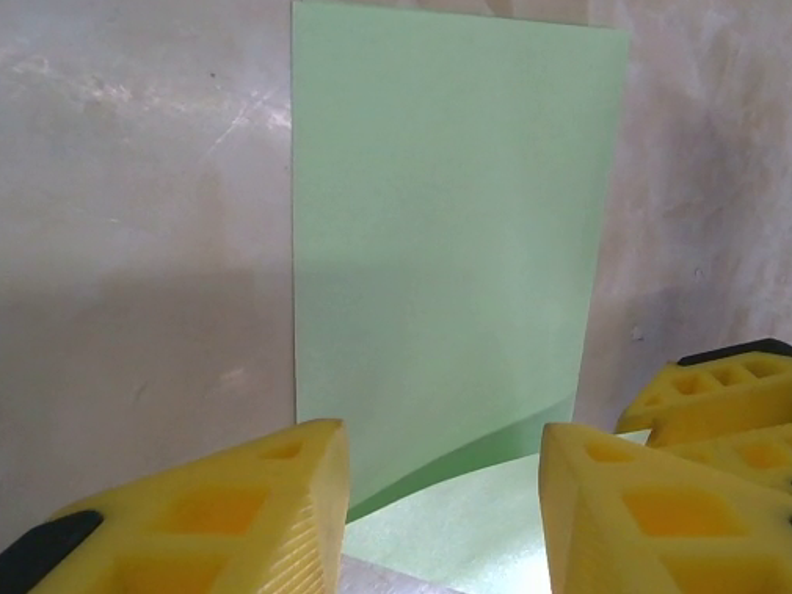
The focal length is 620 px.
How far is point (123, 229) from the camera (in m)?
0.081
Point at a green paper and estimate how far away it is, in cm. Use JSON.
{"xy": [455, 134], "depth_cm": 12.3}
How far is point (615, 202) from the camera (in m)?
0.182
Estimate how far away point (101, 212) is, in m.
0.078
